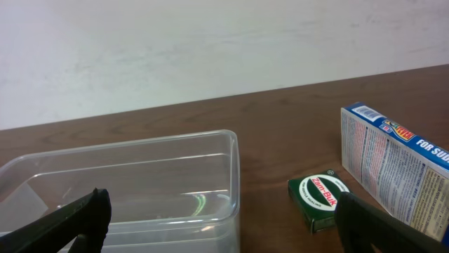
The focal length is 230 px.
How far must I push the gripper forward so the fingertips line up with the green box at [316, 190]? 14.4 centimetres
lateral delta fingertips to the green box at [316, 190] Right by 11.1 centimetres
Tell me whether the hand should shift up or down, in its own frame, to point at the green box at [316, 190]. Down
